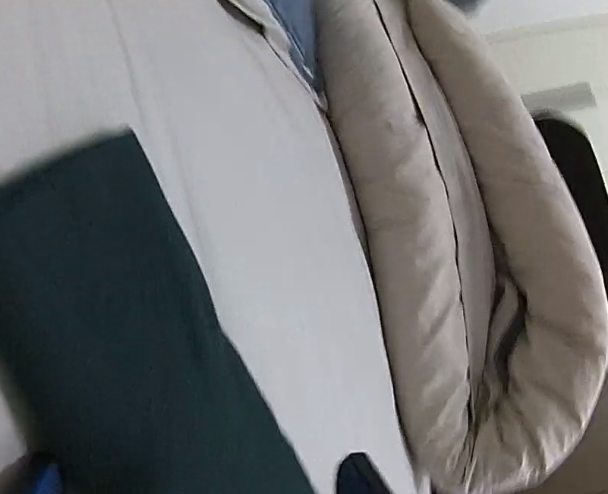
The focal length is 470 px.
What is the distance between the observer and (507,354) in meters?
0.697

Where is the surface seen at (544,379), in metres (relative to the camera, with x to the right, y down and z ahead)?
(0.372, 0.175, 0.622)

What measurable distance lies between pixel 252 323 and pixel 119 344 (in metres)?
0.103

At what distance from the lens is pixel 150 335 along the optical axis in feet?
0.427

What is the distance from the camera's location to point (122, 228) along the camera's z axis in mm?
132

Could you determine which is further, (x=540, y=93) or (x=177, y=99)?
(x=540, y=93)

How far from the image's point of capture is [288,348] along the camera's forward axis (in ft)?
0.834

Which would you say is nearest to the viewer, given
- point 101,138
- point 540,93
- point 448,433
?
point 101,138

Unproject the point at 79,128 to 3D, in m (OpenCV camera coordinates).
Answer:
(-0.068, -0.040, 0.132)

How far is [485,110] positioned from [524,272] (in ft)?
0.836

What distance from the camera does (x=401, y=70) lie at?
67.1cm

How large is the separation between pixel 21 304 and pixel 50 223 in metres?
0.024

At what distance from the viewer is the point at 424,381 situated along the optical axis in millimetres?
611

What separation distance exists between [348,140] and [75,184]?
59.4 cm

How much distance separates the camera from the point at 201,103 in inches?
9.29

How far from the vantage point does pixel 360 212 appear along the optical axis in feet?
2.233

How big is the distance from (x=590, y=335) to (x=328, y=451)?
0.535m

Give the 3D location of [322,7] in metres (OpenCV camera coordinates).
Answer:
(0.047, -0.383, 0.683)

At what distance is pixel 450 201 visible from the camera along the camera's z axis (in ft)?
2.214

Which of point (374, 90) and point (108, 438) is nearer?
point (108, 438)

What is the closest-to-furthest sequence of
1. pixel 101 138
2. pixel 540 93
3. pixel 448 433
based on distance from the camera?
pixel 101 138 < pixel 448 433 < pixel 540 93

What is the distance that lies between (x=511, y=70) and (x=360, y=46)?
1.888m

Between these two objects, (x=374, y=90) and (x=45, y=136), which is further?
(x=374, y=90)
